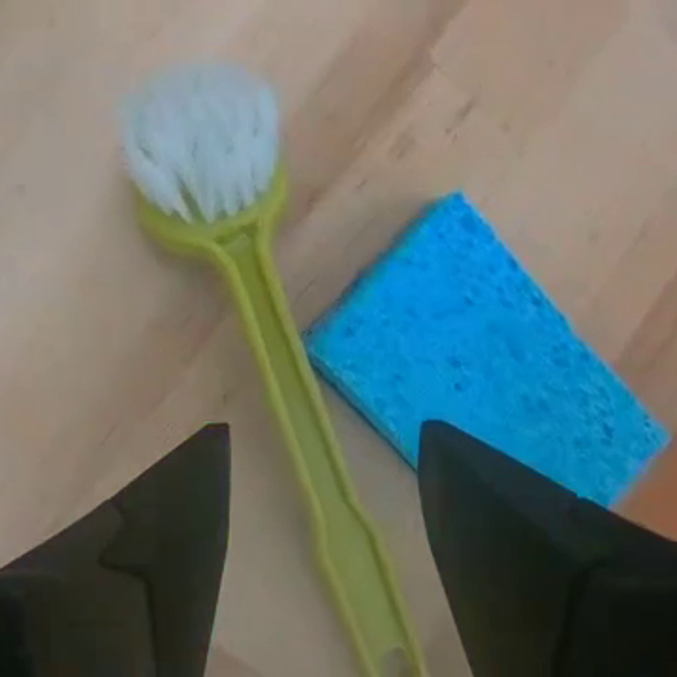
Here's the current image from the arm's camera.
Q: If a pointer moved straight across the picture from right to left, would it pass the blue sponge located at <484, 403> before the yellow-green brush located at <249, 320>?
A: yes
Q: If the yellow-green brush located at <249, 320> were pulled directly toward the blue sponge located at <484, 403>, would it move to the right or left in the image?
A: right
